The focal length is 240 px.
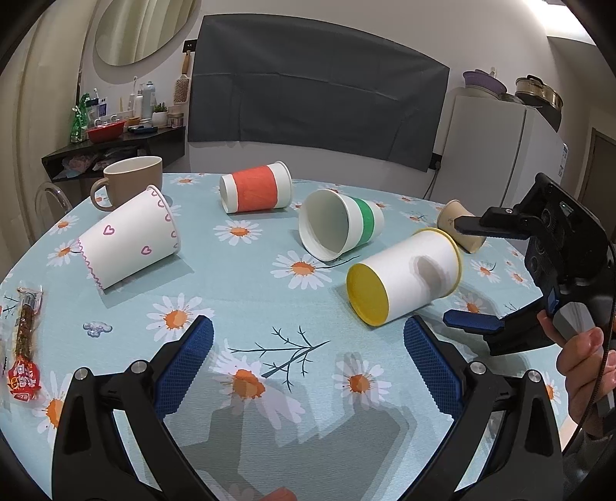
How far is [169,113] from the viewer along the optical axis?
751mm

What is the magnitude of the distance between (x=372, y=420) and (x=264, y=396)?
69 mm

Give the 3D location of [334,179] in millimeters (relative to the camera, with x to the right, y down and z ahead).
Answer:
(125, -329, 1046)

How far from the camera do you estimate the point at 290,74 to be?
0.759m

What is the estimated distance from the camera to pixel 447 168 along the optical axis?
989 mm

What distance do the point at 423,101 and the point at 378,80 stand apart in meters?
0.250

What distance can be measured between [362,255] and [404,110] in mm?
955

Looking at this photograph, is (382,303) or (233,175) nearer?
(382,303)

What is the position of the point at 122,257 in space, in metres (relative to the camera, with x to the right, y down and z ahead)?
(-0.153, 0.005, 0.152)

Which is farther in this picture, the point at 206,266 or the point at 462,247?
the point at 462,247

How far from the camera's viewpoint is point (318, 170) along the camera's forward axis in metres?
1.014

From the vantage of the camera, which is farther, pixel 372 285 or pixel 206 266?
pixel 206 266

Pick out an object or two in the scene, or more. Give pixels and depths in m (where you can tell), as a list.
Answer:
- snack packet (23, 347)
- green-banded cup (341, 226): 0.267 m
- red-banded cup (255, 191): 0.301 m
- heart-patterned cup (128, 240): 0.154 m
- brown mug (128, 180): 0.245 m
- tan cup (450, 216)

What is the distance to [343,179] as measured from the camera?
105.0cm

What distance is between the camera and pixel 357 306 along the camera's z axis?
0.197 metres

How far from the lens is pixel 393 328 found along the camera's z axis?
0.621 feet

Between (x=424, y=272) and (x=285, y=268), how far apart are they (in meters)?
0.133

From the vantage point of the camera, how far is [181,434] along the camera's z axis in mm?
89
